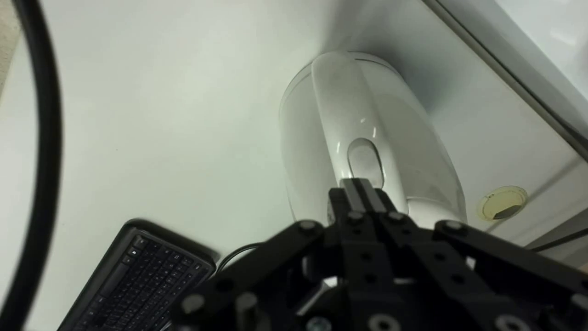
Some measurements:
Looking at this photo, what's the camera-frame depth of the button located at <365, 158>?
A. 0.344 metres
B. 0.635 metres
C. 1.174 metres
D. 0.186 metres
D. 0.186 metres
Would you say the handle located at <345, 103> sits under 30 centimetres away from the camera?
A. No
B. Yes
B. Yes
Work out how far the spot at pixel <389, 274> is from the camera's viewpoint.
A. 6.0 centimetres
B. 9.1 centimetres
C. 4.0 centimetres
B. 9.1 centimetres
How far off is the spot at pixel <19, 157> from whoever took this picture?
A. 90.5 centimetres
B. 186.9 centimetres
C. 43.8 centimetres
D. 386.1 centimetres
C. 43.8 centimetres
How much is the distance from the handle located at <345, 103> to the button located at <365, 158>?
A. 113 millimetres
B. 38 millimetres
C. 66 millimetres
B. 38 millimetres
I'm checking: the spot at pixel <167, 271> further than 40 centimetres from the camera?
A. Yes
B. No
A. Yes
